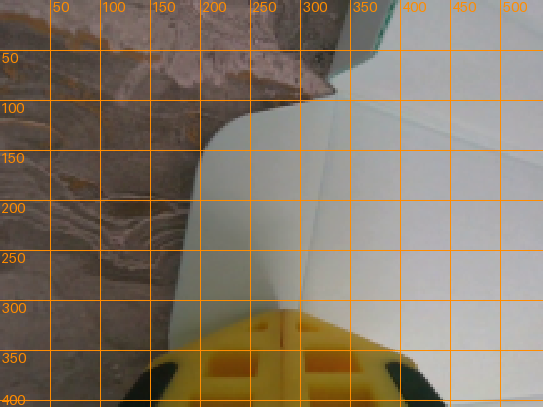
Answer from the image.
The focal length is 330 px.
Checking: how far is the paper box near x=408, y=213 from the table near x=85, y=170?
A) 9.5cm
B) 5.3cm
A)
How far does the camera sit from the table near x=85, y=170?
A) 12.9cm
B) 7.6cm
B)
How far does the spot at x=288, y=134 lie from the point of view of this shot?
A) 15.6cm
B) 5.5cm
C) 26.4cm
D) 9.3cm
D)
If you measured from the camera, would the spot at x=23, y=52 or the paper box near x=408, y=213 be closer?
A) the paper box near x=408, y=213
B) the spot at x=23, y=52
B)
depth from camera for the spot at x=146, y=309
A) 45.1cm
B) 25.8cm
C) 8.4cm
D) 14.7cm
C)
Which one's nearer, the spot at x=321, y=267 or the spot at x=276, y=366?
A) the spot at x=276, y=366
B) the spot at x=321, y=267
A)
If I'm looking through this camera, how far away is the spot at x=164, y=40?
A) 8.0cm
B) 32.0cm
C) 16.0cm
A)
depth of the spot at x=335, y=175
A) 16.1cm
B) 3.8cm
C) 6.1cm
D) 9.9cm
D)
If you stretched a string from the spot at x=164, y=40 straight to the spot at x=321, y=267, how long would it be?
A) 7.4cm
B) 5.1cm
A)
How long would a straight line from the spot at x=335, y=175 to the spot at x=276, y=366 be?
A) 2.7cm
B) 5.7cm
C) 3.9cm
B)
